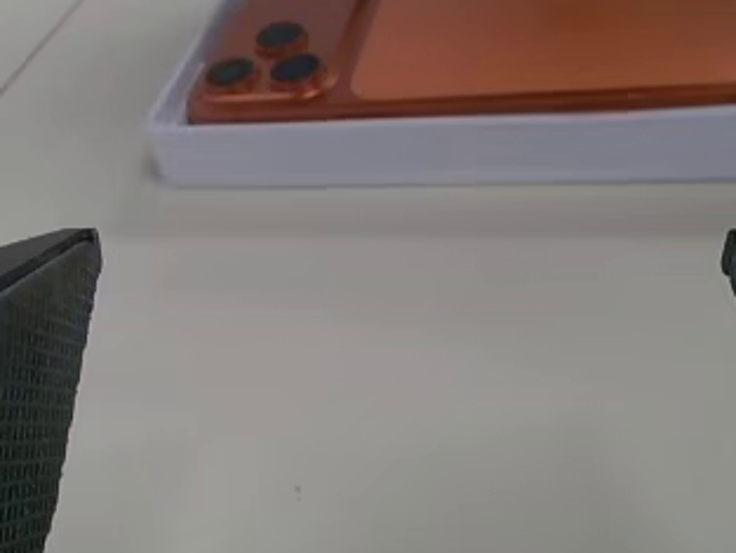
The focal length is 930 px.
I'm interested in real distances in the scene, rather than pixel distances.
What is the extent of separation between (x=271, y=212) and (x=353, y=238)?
26 mm

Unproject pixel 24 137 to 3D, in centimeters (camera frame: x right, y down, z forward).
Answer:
(-10.9, -4.4, 28.8)

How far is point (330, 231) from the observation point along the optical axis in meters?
0.23

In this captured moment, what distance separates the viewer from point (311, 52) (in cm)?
24.8

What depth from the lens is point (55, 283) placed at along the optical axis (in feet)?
0.29

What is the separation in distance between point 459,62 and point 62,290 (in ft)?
0.53

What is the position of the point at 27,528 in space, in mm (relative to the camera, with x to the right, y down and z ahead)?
(-30, 22, 82)

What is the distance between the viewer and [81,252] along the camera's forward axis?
0.10 m

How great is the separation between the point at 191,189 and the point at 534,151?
0.309ft

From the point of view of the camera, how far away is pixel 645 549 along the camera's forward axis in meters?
0.16

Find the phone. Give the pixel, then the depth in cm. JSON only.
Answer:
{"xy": [563, 29], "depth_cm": 23.6}

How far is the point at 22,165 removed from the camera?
0.28 m

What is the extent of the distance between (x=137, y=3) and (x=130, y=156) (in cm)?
10.1

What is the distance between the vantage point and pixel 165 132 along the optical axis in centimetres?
24.2

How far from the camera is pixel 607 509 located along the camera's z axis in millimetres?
162
